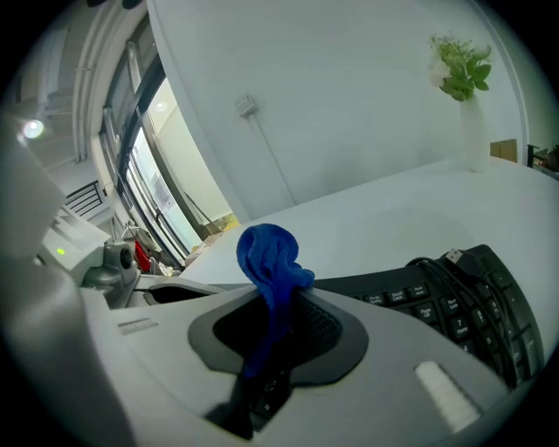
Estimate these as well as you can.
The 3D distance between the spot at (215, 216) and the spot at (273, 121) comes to 115.4 cm.
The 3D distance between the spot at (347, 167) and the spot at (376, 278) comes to 53.6 cm.
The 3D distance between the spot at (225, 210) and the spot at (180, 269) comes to 224.1 cm.
